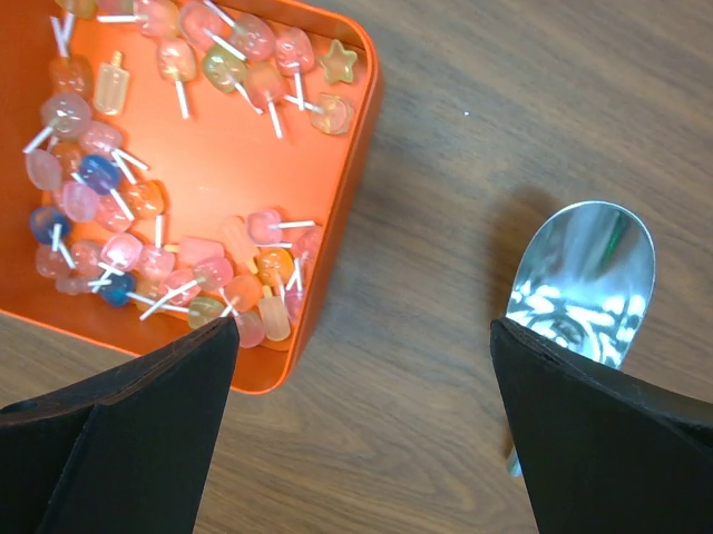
Does point (21, 258) sit beyond the 20 cm mark from the camera?
A: No B: Yes
-> B
Which is closer to the camera if you compare point (559, 416) and the metal scoop near (579, 278)?
A: the metal scoop near (579, 278) B: point (559, 416)
-> B
how far away is the orange tray near (354, 167) from the camera in this shot
A: 36.7 cm B: 21.9 cm
-> B
What depth does the camera see point (110, 148) at?
A: 24.9 cm B: 42.9 cm
-> A
Distance of point (183, 99) from camera < 15 cm?
A: No B: Yes
-> A
Point (452, 87) — depth?
A: 143.7 cm B: 42.5 cm C: 23.1 cm D: 78.2 cm
-> C
